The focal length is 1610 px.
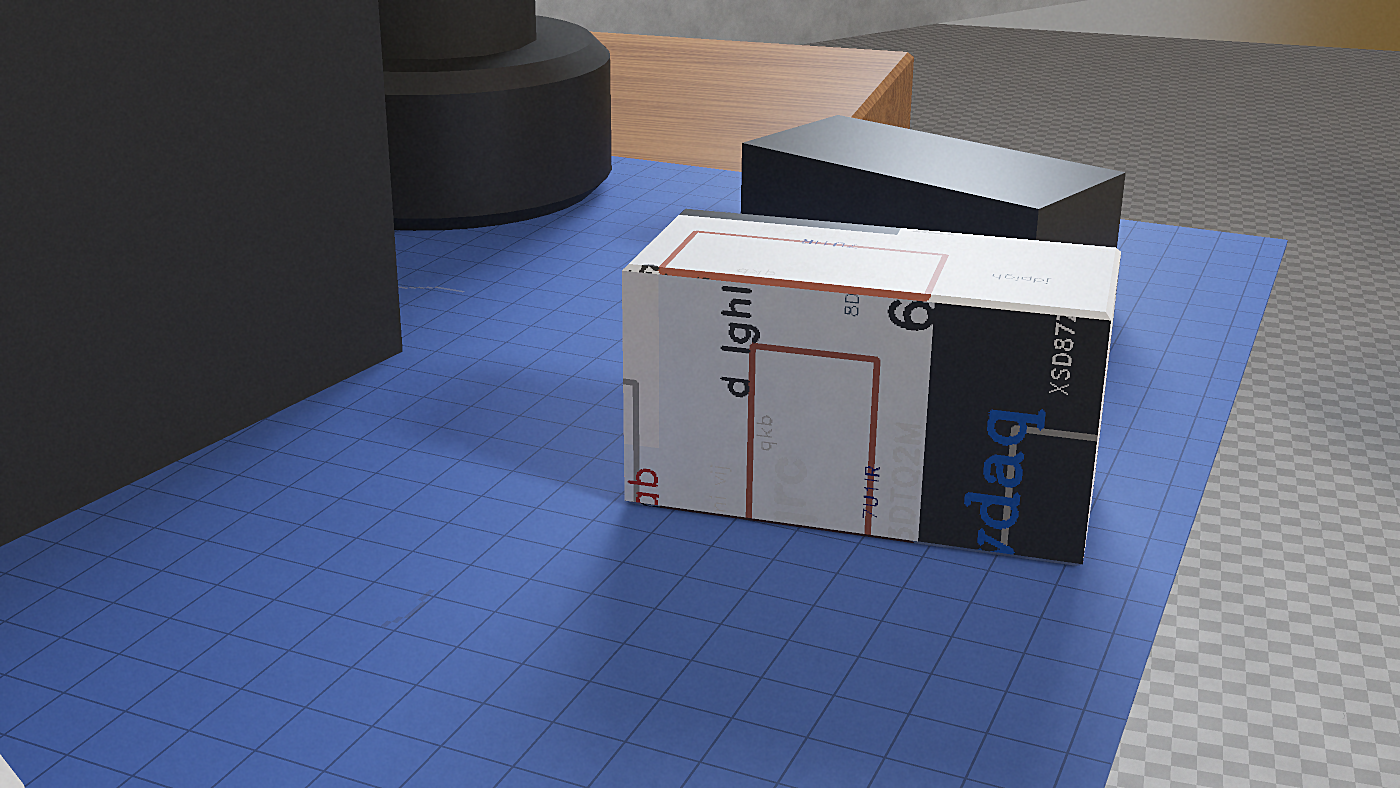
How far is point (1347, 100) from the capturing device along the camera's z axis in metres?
3.79

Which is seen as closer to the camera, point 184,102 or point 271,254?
point 184,102

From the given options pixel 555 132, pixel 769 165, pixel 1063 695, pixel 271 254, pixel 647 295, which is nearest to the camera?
pixel 1063 695

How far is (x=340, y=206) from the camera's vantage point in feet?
0.88

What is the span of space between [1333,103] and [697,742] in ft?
12.93

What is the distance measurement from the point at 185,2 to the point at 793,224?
3.66 inches

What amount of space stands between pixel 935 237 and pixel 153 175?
0.370 feet

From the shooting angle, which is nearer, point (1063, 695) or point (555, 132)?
point (1063, 695)

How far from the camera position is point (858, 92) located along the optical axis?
489 mm

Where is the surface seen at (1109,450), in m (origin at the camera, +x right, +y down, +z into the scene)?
(0.064, 0.009, 0.254)

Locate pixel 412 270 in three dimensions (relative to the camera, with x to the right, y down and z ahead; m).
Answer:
(-0.059, -0.025, 0.331)

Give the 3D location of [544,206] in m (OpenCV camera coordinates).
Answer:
(-0.035, -0.042, 0.361)

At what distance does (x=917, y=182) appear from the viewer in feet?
0.98

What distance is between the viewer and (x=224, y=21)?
238mm

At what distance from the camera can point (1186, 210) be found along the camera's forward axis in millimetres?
2963

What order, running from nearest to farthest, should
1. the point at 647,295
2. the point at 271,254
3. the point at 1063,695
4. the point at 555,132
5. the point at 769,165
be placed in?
1. the point at 1063,695
2. the point at 647,295
3. the point at 271,254
4. the point at 769,165
5. the point at 555,132

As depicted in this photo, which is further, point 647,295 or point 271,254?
point 271,254

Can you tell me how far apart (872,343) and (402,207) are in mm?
164

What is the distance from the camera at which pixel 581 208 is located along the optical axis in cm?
37.2

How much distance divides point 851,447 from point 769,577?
0.070 feet

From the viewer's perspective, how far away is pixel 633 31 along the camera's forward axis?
3999mm

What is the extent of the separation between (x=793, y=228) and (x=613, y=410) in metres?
0.05

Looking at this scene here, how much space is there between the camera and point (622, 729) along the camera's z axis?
18.4cm
